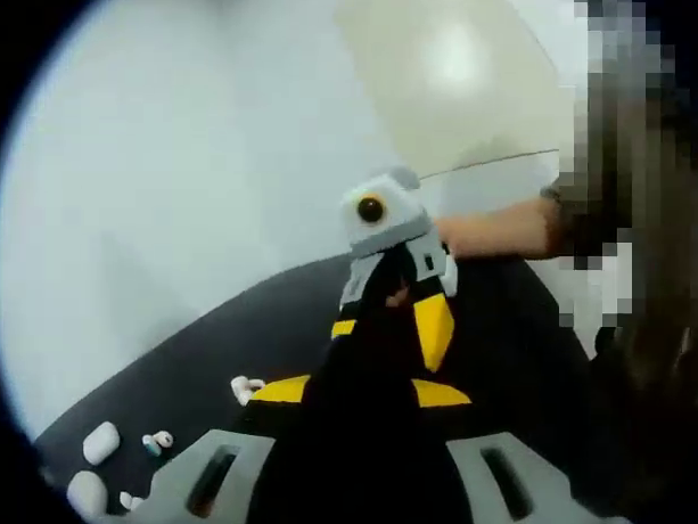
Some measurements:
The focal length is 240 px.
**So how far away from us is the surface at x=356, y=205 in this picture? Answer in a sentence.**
The camera is 0.206 meters from the surface at x=356, y=205.

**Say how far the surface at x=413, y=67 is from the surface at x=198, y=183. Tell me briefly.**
Close to 0.707 meters.

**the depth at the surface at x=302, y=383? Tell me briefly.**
0.097 meters or so.

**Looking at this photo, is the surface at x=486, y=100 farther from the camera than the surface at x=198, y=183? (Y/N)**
N.

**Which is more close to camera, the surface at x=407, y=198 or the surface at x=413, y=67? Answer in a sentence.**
That would be the surface at x=407, y=198.

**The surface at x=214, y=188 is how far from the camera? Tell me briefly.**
Close to 0.658 meters.

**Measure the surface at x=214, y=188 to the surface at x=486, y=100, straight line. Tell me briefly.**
Looks like 0.828 meters.

